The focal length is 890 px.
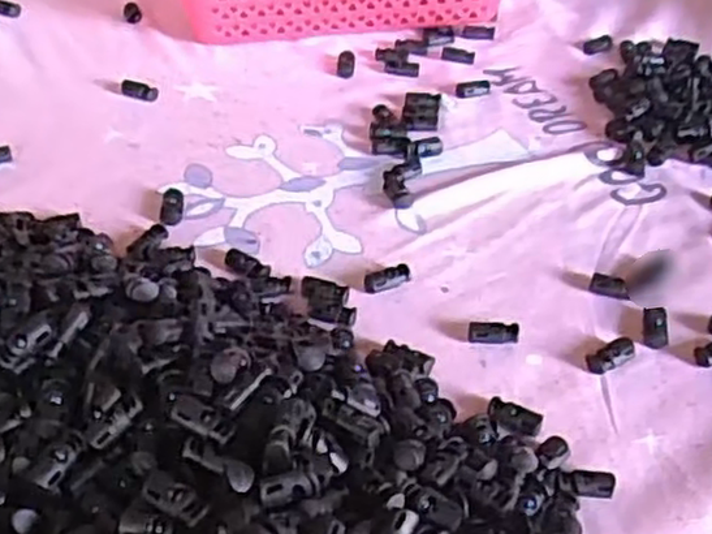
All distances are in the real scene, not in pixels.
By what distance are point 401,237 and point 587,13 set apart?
0.374m

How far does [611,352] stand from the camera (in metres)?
0.474

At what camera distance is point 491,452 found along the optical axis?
0.405 metres

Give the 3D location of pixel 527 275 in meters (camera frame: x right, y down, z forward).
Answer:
(0.103, 0.005, 0.529)

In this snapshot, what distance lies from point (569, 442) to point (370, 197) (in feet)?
0.727

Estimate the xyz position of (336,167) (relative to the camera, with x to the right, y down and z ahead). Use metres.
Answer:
(-0.013, -0.068, 0.609)

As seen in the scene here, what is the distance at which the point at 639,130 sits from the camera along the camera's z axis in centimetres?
63.7

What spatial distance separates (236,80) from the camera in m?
0.700

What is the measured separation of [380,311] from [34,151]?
27.9 centimetres

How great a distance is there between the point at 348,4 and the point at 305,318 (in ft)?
1.089

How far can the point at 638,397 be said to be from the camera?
0.460 meters

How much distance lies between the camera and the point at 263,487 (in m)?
0.332

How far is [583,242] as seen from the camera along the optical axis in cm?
55.8

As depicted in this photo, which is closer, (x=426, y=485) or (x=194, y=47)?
(x=426, y=485)

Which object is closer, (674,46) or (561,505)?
(561,505)

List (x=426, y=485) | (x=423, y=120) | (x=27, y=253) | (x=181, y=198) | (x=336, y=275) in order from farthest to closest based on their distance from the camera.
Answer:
(x=423, y=120) > (x=181, y=198) > (x=336, y=275) > (x=27, y=253) > (x=426, y=485)

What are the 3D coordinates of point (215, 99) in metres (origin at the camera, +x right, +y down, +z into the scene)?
(-0.107, -0.127, 0.677)

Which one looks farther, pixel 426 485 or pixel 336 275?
pixel 336 275

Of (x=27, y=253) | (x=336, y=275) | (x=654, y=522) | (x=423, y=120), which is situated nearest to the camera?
(x=654, y=522)

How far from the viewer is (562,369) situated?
471 mm

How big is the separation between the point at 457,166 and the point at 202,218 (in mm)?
179

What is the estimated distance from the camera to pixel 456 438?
412mm

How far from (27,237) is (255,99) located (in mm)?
239
